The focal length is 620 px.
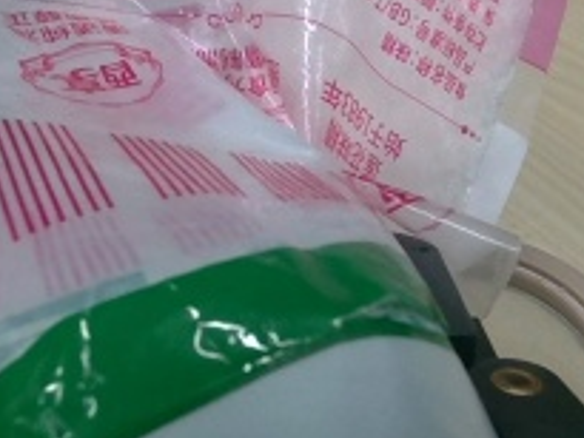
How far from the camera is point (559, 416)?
67 mm

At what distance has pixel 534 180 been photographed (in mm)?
274

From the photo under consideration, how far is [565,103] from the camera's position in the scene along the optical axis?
297 millimetres

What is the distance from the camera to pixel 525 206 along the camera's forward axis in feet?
0.873

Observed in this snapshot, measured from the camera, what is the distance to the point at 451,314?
88 mm

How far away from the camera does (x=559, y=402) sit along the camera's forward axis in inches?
2.72
